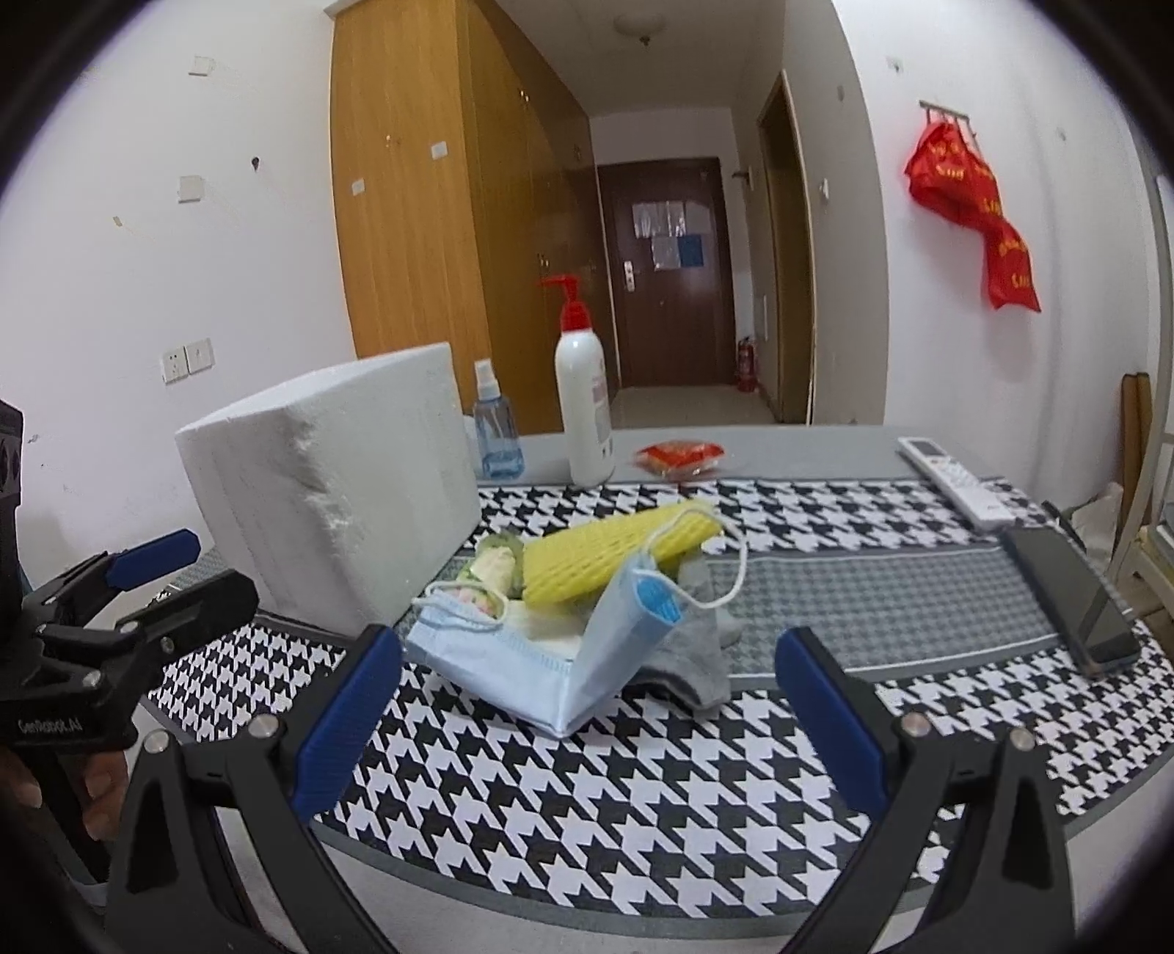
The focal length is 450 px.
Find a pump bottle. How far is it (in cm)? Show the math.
Location: (584, 396)
Edges: (556, 383), (606, 377)
Apparent size = √((606 − 556)² + (383 − 377)²) = 50 px
Real size ≈ 4.7 cm
Depth = focal length × real size / apparent size = 450 × 4.7 / 50 = 42.3 cm
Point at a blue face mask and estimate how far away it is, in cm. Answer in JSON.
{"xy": [555, 666], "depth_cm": 22.3}
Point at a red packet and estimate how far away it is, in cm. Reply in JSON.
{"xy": [679, 455], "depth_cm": 42.0}
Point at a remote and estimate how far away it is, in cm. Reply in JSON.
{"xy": [954, 481], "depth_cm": 31.1}
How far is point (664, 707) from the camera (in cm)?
20.1
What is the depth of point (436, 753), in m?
0.185
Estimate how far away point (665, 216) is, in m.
3.173
